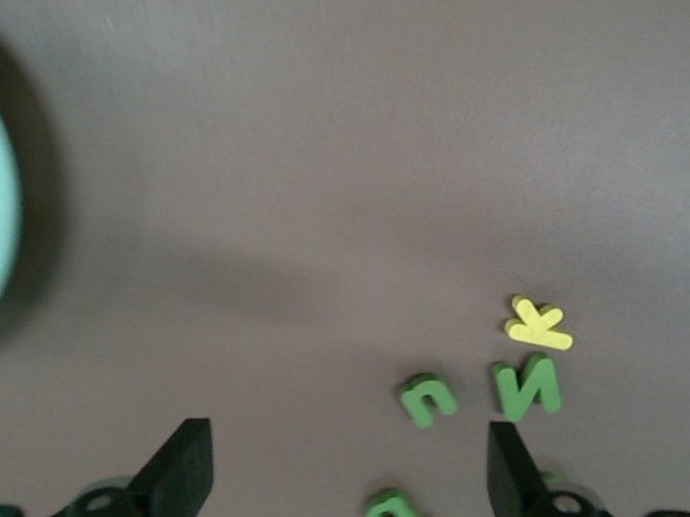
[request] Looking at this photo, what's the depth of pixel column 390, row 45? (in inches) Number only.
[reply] 9.2
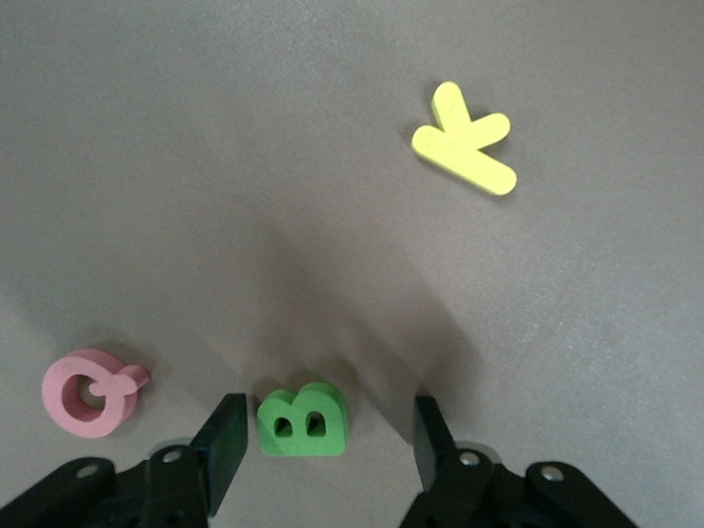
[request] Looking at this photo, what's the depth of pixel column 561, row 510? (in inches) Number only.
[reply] 3.6
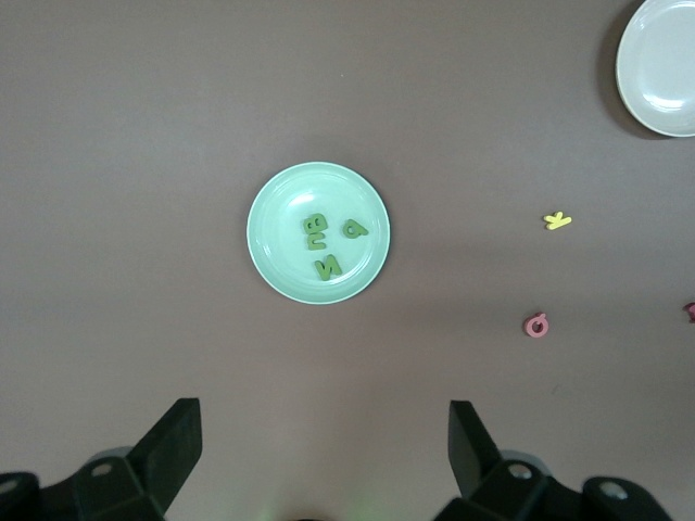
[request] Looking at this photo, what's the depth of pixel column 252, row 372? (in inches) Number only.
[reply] 25.6
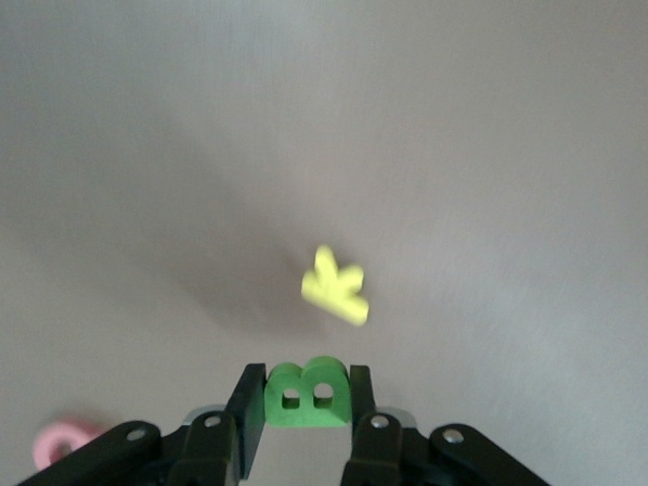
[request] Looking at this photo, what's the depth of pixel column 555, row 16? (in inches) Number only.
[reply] 7.0
